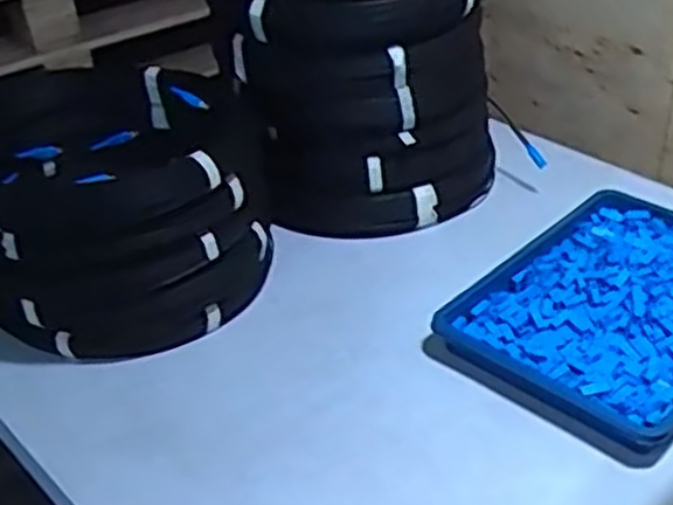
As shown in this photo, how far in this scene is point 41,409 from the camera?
776 millimetres

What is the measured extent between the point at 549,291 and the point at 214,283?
0.322 m

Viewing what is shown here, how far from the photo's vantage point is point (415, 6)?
2.771 ft

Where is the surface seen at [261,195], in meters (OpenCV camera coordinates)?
(-0.080, -0.060, 0.955)

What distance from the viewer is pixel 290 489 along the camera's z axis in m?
0.683

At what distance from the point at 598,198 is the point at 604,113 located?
0.295 metres

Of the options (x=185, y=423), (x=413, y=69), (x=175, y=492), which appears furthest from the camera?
(x=413, y=69)

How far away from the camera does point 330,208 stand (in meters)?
0.955

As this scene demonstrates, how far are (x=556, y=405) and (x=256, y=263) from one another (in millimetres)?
315

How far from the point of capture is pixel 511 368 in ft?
2.520

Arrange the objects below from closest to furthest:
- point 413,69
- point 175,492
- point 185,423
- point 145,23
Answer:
point 175,492, point 185,423, point 413,69, point 145,23

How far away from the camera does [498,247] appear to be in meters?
0.893

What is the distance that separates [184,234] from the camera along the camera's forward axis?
2.446 ft

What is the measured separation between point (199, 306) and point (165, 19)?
36.61 inches

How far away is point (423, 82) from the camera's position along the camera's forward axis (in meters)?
0.908

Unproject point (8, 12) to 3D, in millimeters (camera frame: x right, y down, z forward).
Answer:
(-501, -367, 1409)

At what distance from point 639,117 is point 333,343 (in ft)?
1.953

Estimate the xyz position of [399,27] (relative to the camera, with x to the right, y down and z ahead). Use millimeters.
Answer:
(60, -215, 851)

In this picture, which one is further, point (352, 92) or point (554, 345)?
point (352, 92)

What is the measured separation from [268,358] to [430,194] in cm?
27.5

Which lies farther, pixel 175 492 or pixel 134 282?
pixel 134 282

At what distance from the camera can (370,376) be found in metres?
0.791

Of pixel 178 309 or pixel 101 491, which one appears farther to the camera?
pixel 178 309
